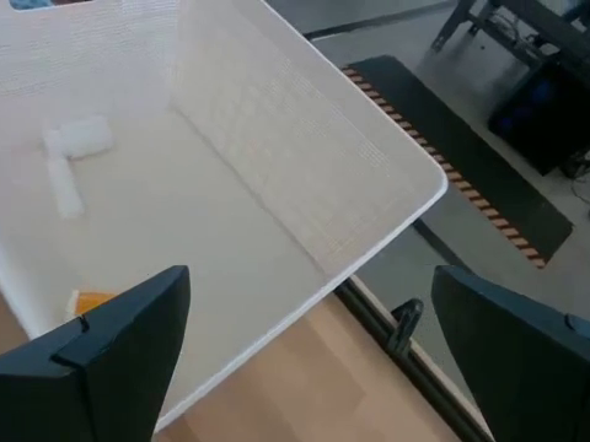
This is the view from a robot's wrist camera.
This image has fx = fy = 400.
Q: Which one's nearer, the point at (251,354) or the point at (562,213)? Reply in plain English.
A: The point at (251,354) is closest.
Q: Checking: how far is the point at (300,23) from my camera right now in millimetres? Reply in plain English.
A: That's 2389 millimetres.
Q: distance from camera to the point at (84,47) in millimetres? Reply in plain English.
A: I'd estimate 405 millimetres.
